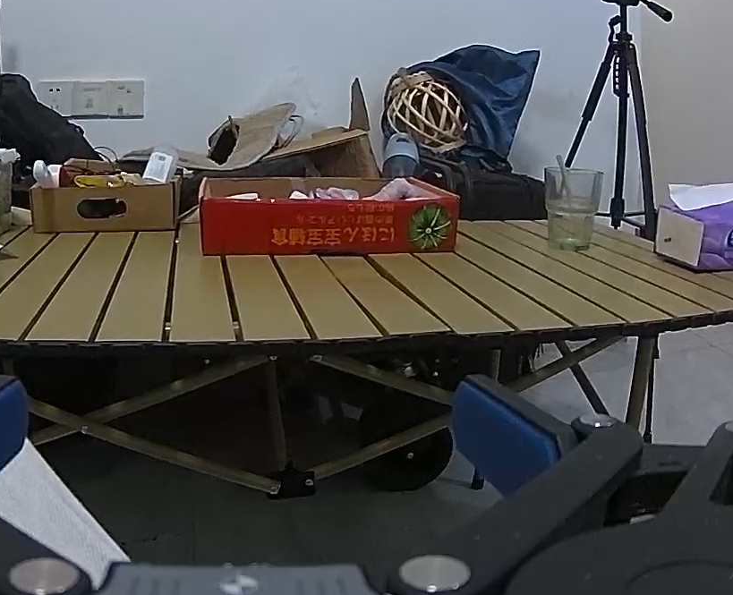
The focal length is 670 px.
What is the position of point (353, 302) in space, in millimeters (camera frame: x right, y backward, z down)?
(-12, -634, 5)

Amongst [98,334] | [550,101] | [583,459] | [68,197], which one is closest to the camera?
[583,459]

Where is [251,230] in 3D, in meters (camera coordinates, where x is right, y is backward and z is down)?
(-0.139, -0.798, -0.081)

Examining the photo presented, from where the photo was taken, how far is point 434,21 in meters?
1.58

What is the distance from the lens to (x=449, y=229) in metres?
0.85

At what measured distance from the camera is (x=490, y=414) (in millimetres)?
126

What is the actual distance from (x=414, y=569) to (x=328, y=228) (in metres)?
0.76

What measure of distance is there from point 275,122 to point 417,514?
0.78m

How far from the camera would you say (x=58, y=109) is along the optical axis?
139.4 cm

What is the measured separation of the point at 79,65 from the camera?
4.526ft

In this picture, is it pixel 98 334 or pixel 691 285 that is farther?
pixel 691 285

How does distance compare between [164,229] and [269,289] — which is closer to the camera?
[269,289]

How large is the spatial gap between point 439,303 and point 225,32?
109.7cm

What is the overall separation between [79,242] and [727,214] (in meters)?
0.87

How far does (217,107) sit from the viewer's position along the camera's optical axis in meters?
1.50

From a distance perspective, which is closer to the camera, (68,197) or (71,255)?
(71,255)

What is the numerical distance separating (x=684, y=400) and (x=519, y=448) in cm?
174.2

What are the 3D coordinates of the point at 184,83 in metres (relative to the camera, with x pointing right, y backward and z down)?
(-0.417, -1.459, -0.498)

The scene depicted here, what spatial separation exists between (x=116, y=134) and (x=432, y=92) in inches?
29.22

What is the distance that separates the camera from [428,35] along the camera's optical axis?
1.58m

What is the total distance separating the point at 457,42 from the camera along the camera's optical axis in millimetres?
1606

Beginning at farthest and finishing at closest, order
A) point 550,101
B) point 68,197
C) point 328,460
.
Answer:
point 550,101 > point 68,197 > point 328,460

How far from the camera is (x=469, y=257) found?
33.02 inches
